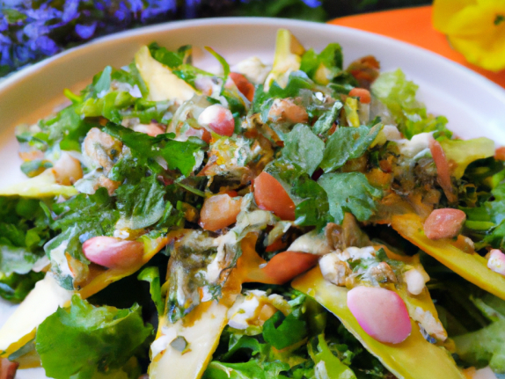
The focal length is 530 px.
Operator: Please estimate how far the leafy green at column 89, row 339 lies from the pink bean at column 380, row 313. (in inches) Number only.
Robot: 4.3
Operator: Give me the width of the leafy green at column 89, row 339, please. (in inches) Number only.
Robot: 1.2
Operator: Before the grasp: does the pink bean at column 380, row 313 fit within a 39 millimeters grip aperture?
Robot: Yes.
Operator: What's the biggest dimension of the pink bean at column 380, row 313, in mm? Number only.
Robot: 27
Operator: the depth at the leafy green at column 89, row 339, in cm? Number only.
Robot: 20.0
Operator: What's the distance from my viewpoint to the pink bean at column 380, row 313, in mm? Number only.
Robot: 195
